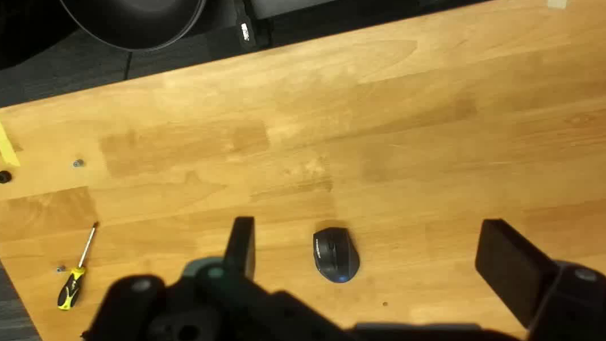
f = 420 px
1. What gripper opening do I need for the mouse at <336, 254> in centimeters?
7.0
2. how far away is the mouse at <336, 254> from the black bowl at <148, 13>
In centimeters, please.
49.7
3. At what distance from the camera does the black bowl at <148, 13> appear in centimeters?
68.5
